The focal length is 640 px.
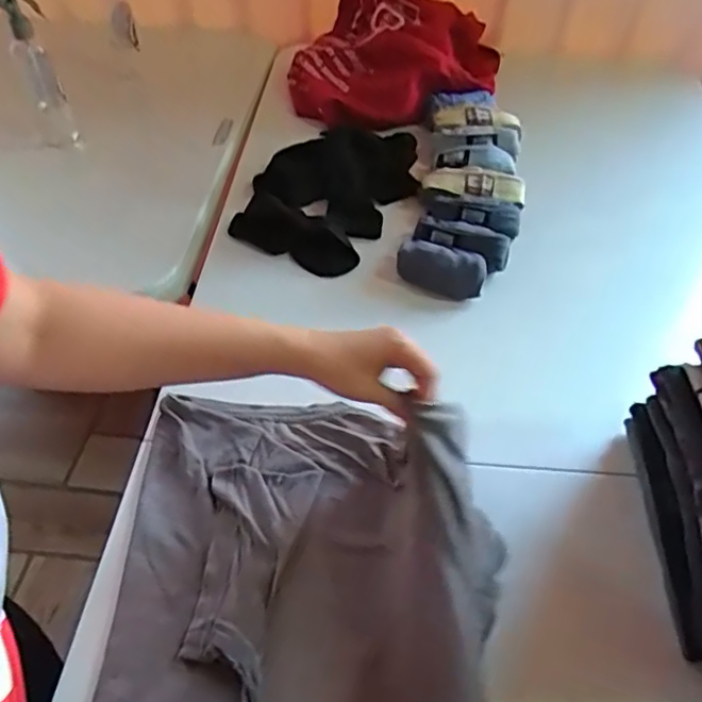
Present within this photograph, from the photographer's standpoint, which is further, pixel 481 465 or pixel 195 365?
pixel 481 465

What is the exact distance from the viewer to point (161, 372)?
1.449 ft

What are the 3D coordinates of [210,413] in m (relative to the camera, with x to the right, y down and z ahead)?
(-0.135, 0.060, 0.610)

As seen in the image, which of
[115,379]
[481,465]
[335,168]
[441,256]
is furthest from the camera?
[335,168]

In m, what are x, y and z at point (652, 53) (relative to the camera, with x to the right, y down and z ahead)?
(0.476, -0.468, 1.024)

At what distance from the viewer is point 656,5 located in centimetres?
84.5

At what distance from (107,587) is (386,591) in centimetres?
23.1

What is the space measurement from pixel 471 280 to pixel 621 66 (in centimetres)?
61.2

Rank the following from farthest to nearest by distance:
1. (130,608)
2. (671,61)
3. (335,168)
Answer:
1. (671,61)
2. (335,168)
3. (130,608)

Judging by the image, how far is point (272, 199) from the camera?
2.649ft

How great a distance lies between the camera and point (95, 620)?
506mm

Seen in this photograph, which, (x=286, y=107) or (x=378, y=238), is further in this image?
(x=286, y=107)

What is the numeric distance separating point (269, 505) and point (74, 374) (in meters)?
0.207

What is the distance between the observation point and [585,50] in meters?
1.044

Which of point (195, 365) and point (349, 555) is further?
point (349, 555)

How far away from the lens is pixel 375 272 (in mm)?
777

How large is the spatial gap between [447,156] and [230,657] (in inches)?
26.65

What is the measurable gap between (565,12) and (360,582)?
2.879 feet

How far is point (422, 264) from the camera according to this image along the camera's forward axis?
0.743m

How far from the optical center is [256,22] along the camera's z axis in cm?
122.5

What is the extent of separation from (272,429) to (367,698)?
9.76 inches

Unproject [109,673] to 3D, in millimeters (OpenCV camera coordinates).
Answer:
(-177, 236, 455)

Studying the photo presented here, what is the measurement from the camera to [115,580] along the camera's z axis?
527mm
